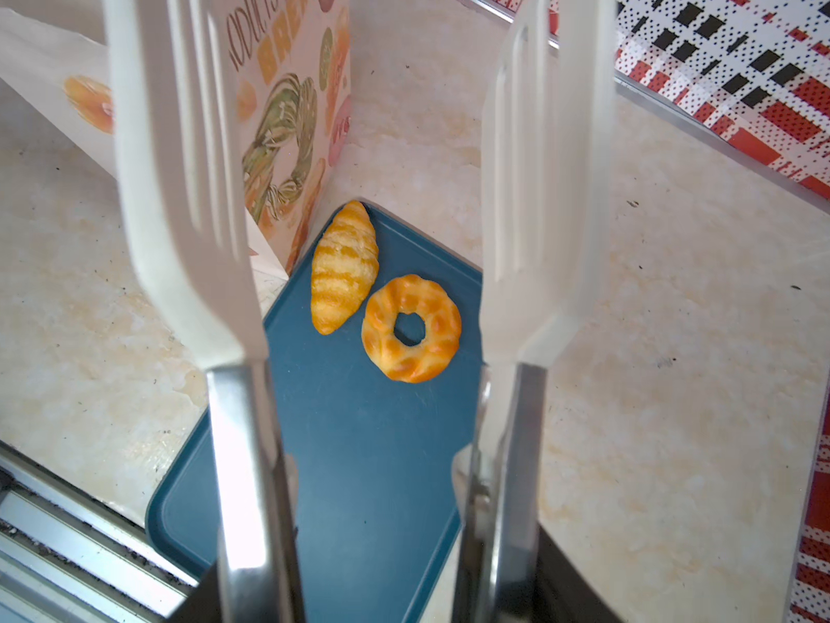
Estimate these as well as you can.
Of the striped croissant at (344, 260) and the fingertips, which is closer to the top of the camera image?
the striped croissant at (344, 260)
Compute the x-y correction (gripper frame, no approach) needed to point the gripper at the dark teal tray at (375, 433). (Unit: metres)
left by 0.006m; down by 0.185m
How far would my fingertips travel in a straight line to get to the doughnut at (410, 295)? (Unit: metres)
0.278m
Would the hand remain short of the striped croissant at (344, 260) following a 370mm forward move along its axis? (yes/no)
no
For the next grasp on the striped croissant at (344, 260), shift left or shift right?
left
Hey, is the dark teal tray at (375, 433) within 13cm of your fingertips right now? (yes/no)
no
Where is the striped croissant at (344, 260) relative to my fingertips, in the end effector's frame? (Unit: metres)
left by 0.035m; down by 0.032m; forward by 0.264m
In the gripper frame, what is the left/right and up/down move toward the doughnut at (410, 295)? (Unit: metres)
right by 0.031m; down by 0.069m
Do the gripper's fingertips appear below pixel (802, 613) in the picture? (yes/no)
no
